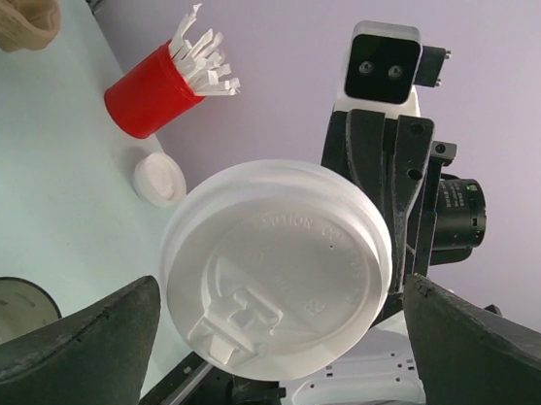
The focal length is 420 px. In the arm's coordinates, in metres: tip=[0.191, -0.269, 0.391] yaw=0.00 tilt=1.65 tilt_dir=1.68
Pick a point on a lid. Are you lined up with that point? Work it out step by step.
Lid: pixel (274, 267)
Spot straight below the gripper: (280, 284)
Offset right in the picture: about -0.006 m
Offset up in the picture: about 0.002 m
Picture right, in the arm's axes = (cos(yaw), sin(yaw)) = (cos(0.00), sin(0.00)) = (1.000, 0.000)
Picture up, in the arm's axes = (-sin(yaw), cos(yaw)) = (0.000, 1.000)
Move = offset right * picture right + offset up * picture up = -0.006 * (1.000, 0.000) + 0.002 * (0.000, 1.000) = (-0.006, 0.002) m
Goal = tip + move = (0.191, -0.269) + (-0.006, 0.002) = (0.185, -0.267) m
Length of the move = sqrt((-0.006)^2 + 0.002^2) = 0.006 m
Lined up (within 0.02 m)? 0.006 < 0.02, so yes
